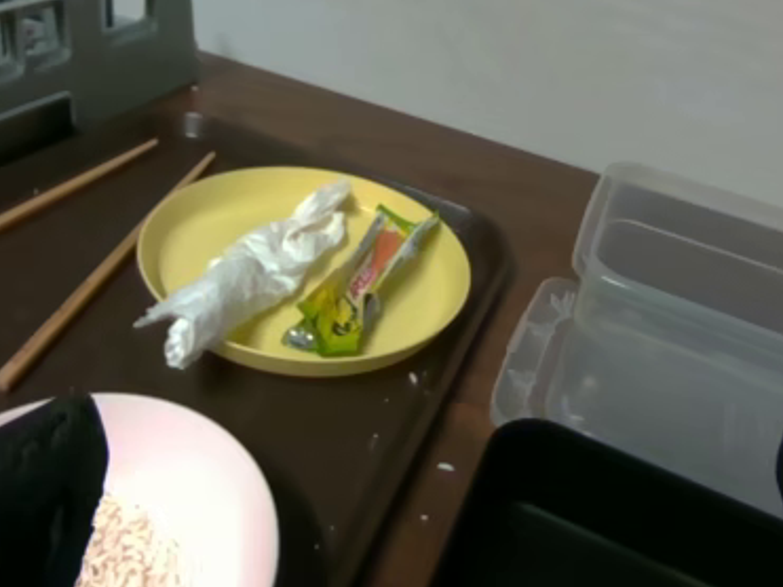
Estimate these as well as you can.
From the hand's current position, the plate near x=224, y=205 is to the left.
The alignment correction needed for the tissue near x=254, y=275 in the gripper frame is 9.5 cm to the left and 11.2 cm down.
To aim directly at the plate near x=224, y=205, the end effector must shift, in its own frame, down.
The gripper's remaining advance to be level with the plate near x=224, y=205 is 31.8 cm.
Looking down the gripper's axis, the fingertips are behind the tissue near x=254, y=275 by 24.0 cm.
